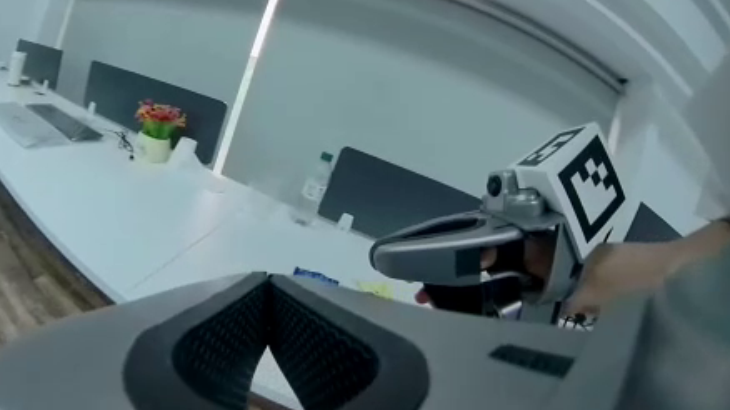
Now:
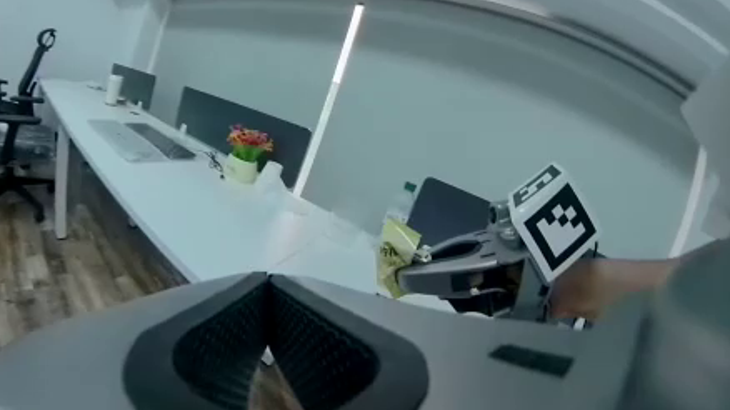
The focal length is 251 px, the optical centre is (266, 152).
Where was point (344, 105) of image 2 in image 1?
[262, 78]
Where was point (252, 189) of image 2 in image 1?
[164, 168]
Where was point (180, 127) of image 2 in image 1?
[89, 106]
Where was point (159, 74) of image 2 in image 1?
[66, 48]
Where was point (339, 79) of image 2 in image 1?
[257, 51]
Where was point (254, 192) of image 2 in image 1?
[166, 171]
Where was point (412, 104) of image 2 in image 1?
[330, 76]
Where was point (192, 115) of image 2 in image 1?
[100, 92]
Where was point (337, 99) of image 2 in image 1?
[255, 72]
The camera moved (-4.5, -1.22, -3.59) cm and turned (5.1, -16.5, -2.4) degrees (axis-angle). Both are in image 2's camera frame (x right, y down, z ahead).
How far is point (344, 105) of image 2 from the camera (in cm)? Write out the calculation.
Same point in image 1: (262, 78)
Lens distortion: small
Without the rotation = (262, 78) rotated by (-5.1, 16.5, 2.4) degrees = (338, 101)
Disparity in x = 338 - 344 = -6 px, too small to triangulate
Depth ≈ 113.8 cm
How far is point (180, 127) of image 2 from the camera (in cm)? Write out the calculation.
Same point in image 1: (89, 106)
Lens distortion: too large to triangulate
Depth ≈ 132.6 cm
